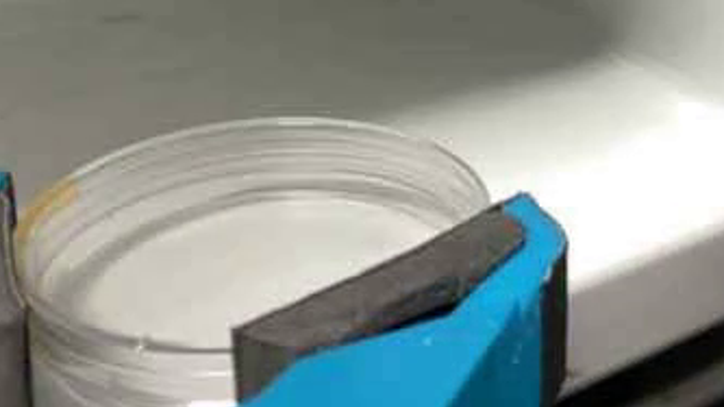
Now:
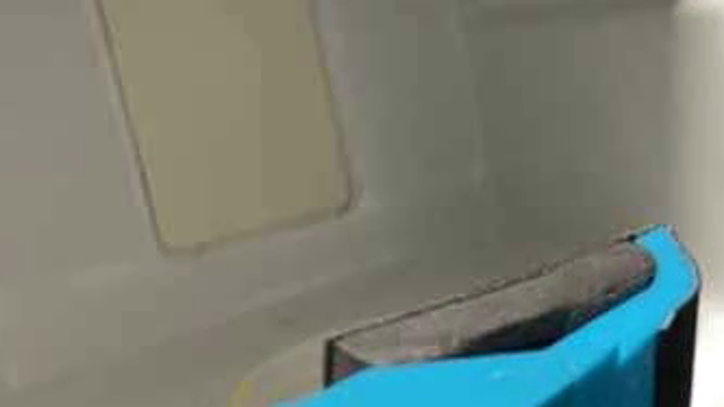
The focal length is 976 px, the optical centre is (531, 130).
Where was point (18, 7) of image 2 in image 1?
out of view
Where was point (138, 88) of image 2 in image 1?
out of view
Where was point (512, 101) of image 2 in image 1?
out of view
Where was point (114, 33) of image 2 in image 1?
out of view
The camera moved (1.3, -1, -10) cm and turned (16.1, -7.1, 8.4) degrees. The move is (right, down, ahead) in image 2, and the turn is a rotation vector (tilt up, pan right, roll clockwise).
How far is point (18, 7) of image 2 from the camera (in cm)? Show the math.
In image 1: out of view, so can't triangulate
Depth ≈ 48.6 cm
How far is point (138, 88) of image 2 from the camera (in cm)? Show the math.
In image 1: out of view, so can't triangulate
Depth ≈ 50.7 cm
